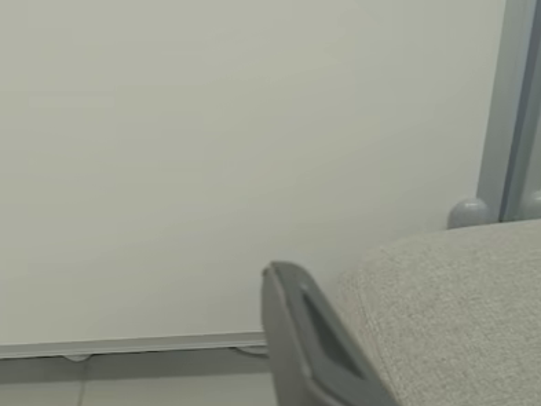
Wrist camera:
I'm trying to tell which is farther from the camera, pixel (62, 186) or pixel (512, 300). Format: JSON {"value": "pixel (62, 186)"}
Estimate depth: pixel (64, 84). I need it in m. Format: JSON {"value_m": 0.671}
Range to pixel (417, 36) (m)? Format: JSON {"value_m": 0.718}
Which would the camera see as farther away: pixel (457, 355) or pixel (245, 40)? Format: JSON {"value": "pixel (245, 40)"}
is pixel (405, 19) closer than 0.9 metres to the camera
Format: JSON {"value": true}
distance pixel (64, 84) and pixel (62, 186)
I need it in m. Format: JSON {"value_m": 0.116}
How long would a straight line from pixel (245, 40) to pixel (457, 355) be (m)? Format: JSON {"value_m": 0.408}
